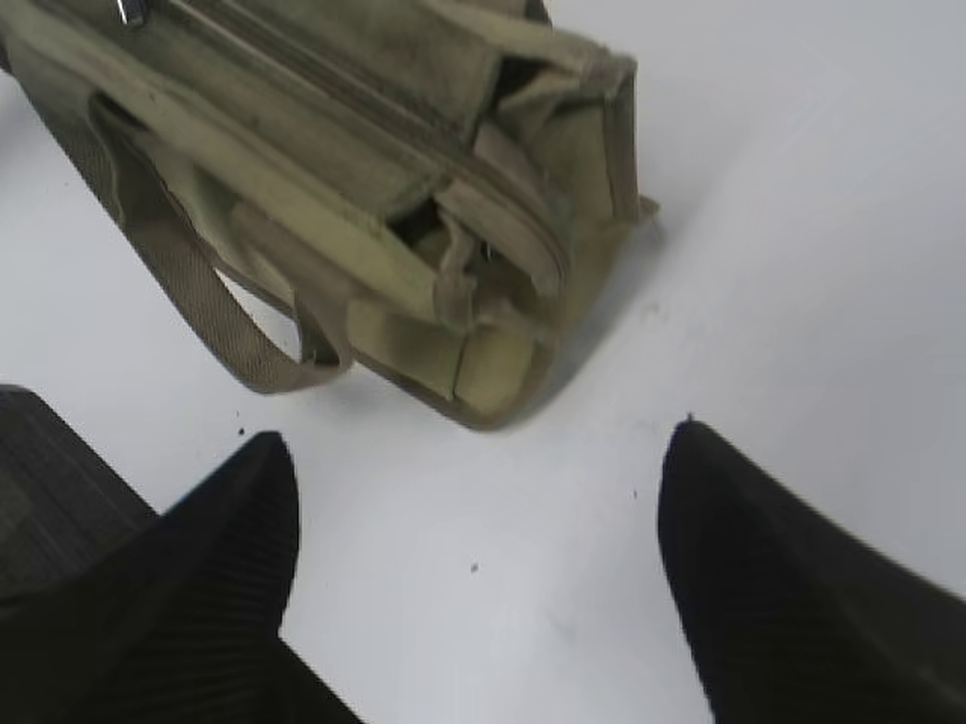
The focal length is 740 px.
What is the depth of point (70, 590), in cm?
7.8
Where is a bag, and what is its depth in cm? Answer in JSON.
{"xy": [379, 151], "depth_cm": 26.2}
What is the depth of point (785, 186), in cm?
42.2
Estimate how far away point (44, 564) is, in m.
0.421
